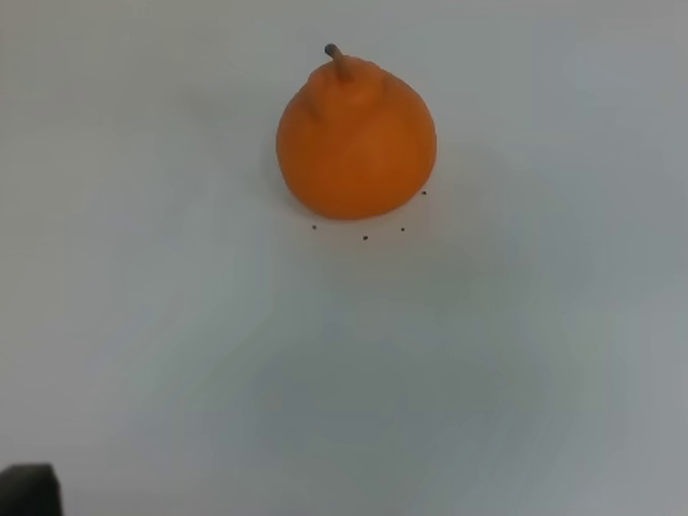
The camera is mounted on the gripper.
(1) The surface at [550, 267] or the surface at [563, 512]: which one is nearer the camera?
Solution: The surface at [563, 512] sits closer.
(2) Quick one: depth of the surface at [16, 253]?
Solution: Estimated at 49.6 cm.
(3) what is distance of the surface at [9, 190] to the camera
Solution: Approximately 52.7 cm.
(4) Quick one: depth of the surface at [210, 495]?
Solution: 39.7 cm or so.
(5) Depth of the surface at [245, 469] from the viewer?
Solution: Its depth is about 40.5 cm.
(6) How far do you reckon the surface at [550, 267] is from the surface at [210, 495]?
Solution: My estimate is 20.5 cm.
